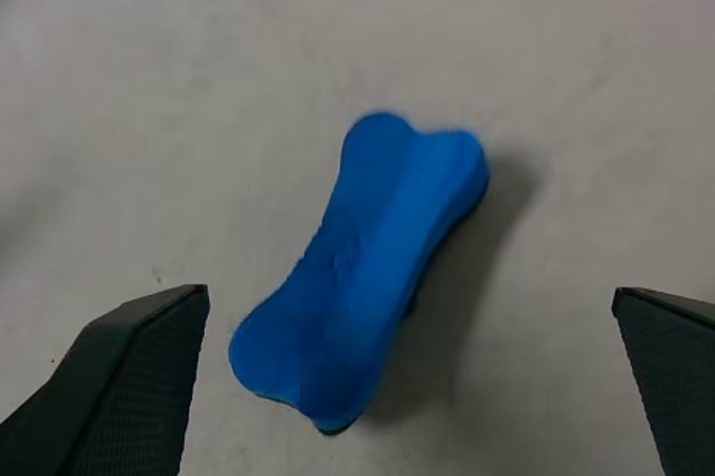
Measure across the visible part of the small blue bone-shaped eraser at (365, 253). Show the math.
True size ≈ 6.9 cm
Endpoints: (281, 402), (435, 131)
Size in pixels = √((435 - 281)² + (402 - 131)²) = 312 px
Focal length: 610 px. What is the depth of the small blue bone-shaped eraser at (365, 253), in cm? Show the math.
Depth = focal length · true size / size in pixels = 610 · 6.9 / 312 = 13.5 cm
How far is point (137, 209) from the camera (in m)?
0.18
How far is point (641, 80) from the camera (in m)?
0.15
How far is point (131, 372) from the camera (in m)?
0.07
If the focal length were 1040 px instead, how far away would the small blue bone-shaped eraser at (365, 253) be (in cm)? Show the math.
Depth = focal length · true size / size in pixels = 1040 · 6.9 / 312 = 23.0 cm
